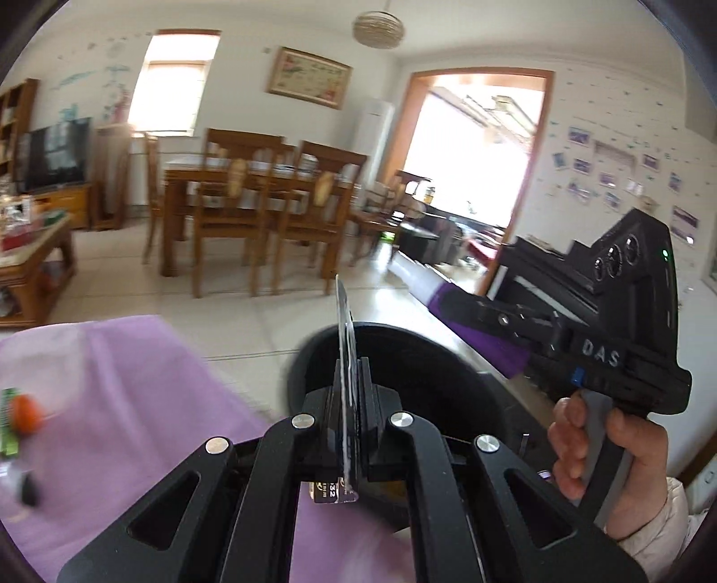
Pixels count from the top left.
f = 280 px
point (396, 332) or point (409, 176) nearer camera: Point (396, 332)
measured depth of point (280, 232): 1.76 m
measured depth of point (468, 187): 4.43 m
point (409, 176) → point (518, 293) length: 1.75 m
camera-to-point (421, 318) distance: 2.33 m
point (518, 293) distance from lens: 1.94 m
